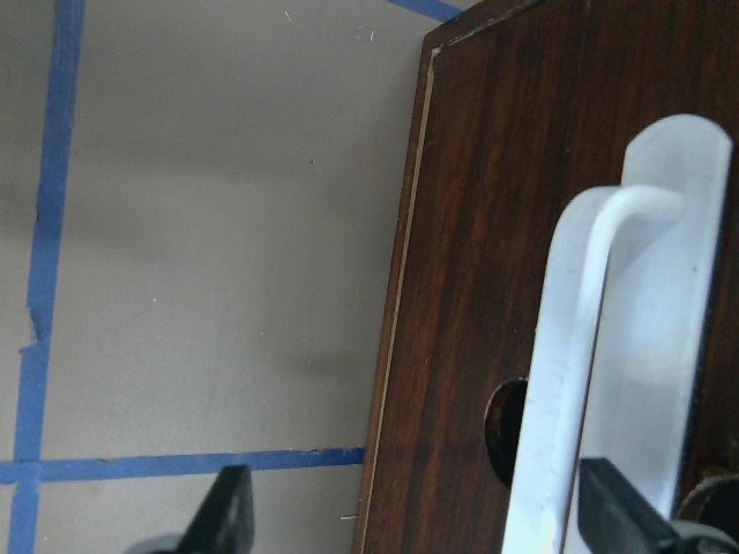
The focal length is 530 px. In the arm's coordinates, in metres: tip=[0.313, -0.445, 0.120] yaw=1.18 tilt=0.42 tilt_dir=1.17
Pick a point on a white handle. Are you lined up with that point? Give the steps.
White handle: pixel (667, 196)
Where the gripper would land: (296, 371)
Offset right in the image ≈ 0.049 m
Offset up in the image ≈ 0.081 m
Image right, in the arm's axes = (cos(yaw), sin(yaw)) = (cos(1.18), sin(1.18)) = (0.381, 0.925)
Image up, in the arm's axes = (-sin(yaw), cos(yaw)) = (-0.925, 0.381)
Move = offset right · image right + offset up · image up = 0.049 · (0.381, 0.925) + 0.081 · (-0.925, 0.381) = (-0.056, 0.076) m
New position = tip + move = (0.313, -0.445) + (-0.056, 0.076) = (0.257, -0.369) m
Distance to move = √((-0.056)² + 0.076²) = 0.094 m
Lined up (within 0.02 m)? 0.094 ≥ 0.02, so no
